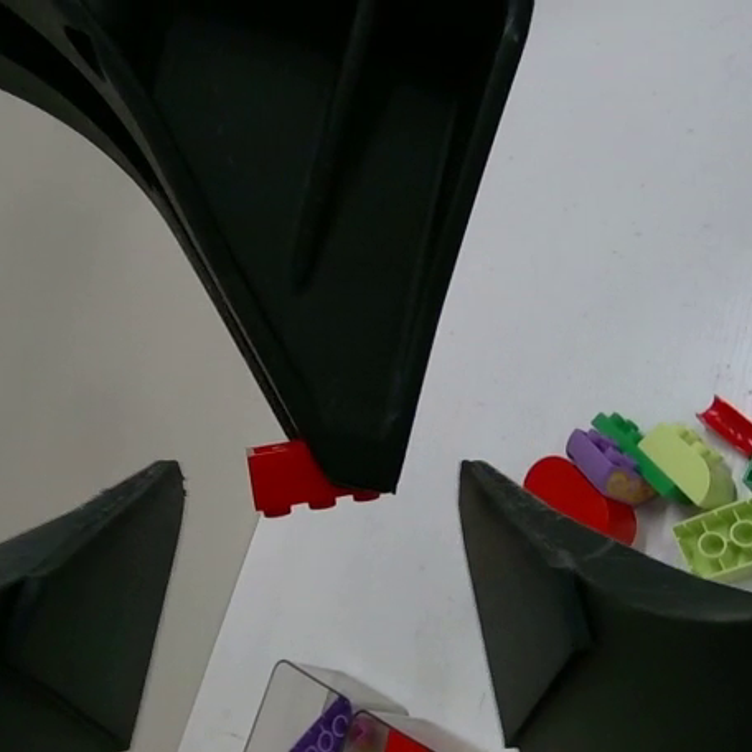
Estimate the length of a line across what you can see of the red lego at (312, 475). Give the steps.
Real size ≈ 1.1 cm
Opposite edges: (307, 448), (318, 508)
Apparent size = √((318 − 307)² + (508 − 448)²) = 61 px
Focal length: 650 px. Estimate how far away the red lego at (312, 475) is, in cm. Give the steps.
Depth = focal length × real size ÷ apparent size = 650 × 1.1 ÷ 61 = 11.7 cm
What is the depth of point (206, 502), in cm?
56.7
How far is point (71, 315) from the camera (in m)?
0.475
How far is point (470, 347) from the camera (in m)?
0.515
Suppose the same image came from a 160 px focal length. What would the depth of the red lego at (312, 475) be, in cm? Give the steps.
Depth = focal length × real size ÷ apparent size = 160 × 1.1 ÷ 61 = 2.9 cm
